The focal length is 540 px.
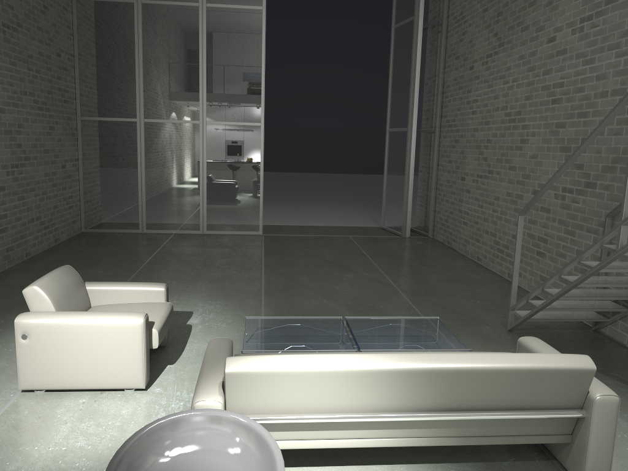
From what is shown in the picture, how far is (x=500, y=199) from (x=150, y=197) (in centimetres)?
597

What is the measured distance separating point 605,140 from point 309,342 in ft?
11.5

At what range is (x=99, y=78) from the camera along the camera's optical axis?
9.37 meters

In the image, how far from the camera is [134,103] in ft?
31.1

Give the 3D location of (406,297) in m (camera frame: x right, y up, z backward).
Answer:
(1.05, -0.71, -6.20)

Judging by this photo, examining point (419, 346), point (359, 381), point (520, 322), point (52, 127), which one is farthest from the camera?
point (52, 127)

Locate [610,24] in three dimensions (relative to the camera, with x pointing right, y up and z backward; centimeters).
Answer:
(281, 200, -516)

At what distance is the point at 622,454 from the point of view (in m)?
3.12

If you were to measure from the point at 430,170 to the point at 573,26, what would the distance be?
4660 mm

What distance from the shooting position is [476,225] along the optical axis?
8.30 m

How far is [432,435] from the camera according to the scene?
2.76m

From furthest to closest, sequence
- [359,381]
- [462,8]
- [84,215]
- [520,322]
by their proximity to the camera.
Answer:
[84,215] → [462,8] → [520,322] → [359,381]

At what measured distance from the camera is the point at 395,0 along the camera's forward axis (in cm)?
1049

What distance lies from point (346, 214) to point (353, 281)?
6.66 m

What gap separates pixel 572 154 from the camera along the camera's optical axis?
13.6ft

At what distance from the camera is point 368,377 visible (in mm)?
2552

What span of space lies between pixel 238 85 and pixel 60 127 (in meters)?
3.02

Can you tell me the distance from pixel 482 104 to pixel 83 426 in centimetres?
700

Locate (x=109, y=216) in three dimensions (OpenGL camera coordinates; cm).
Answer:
(-368, 35, -978)

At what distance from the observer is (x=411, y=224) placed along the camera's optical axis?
36.5 feet

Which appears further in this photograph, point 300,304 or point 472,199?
point 472,199

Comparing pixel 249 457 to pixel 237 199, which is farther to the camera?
pixel 237 199

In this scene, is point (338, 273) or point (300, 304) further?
point (338, 273)
